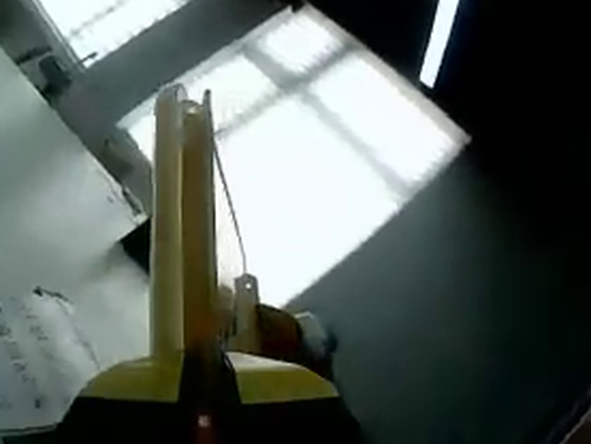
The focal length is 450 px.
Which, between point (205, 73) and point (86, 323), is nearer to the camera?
point (86, 323)

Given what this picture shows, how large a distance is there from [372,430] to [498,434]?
724 mm

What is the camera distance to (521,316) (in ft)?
7.819

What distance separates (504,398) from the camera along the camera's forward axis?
2.225 metres

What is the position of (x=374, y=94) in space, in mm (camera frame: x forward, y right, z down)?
(2985, 557, -846)

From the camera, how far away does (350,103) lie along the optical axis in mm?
2969

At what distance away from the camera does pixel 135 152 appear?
2.866 meters

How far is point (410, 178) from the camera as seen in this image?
2763 millimetres

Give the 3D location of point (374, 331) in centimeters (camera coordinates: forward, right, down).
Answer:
(243.9, 44.6, 61.2)

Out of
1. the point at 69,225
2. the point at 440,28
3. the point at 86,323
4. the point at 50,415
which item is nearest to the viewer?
the point at 50,415

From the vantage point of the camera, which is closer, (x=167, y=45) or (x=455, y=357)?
(x=455, y=357)

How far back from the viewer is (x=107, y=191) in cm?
141.6

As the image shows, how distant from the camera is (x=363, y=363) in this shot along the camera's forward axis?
2.382 metres

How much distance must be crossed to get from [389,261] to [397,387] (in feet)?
2.363

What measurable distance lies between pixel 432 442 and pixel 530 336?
803 millimetres

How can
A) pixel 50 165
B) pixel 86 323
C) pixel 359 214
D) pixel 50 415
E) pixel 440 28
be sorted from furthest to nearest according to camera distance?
pixel 359 214
pixel 440 28
pixel 50 165
pixel 86 323
pixel 50 415

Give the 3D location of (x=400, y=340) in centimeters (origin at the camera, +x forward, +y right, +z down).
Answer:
(241.6, 58.9, 66.4)

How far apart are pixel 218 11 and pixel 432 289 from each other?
2591 millimetres

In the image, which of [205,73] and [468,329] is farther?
[205,73]

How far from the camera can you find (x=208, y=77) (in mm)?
3091

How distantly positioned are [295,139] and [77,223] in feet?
7.400

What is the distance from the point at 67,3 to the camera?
3.426m

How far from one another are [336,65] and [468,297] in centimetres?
181.1
